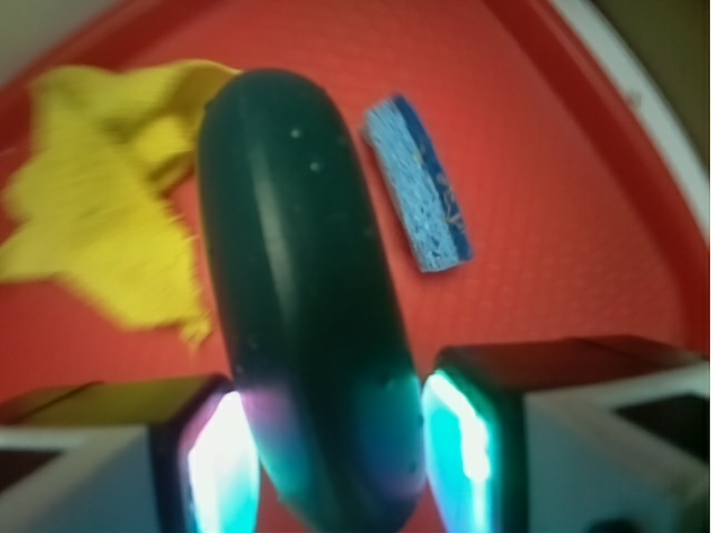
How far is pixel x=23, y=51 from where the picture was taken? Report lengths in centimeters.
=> 14.0
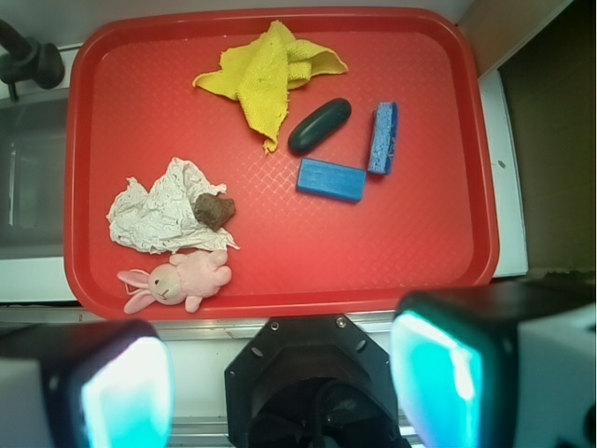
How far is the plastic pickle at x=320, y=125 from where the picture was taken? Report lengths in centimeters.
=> 28.5
